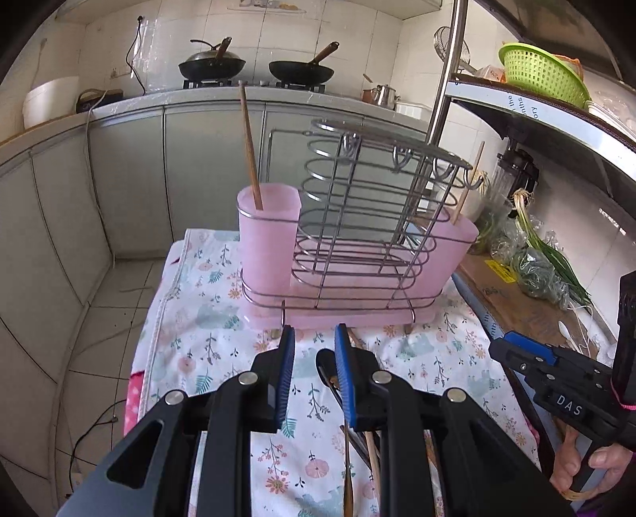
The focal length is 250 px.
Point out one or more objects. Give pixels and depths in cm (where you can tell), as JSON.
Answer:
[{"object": "green basket", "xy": [541, 72]}, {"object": "wire rack", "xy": [342, 255]}, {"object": "floral cloth", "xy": [207, 358], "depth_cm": 25.0}, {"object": "spoon", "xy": [327, 368], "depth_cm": 25.9}, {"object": "metal pole", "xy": [449, 72]}]

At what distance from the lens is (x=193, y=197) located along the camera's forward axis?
89.7 centimetres

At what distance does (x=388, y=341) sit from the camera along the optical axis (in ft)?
1.021

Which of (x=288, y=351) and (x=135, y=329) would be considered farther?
(x=135, y=329)

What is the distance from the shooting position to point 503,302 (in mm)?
375

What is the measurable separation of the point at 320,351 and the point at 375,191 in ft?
3.190

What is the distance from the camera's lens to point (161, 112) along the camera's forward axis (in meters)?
0.634

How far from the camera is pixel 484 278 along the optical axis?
434 millimetres

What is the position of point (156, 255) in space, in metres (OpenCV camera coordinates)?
(-0.791, -0.072, 1.019)

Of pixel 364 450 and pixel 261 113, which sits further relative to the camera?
pixel 261 113

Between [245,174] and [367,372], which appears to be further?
[245,174]

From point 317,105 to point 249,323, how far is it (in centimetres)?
85.8

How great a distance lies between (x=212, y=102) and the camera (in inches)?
26.71

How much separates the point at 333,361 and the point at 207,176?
0.888 meters

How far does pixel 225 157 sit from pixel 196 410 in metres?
0.961

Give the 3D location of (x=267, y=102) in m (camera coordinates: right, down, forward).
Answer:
(-0.181, -0.620, 0.737)

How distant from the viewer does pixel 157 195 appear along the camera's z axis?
84.3 cm

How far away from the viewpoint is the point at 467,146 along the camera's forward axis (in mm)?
777
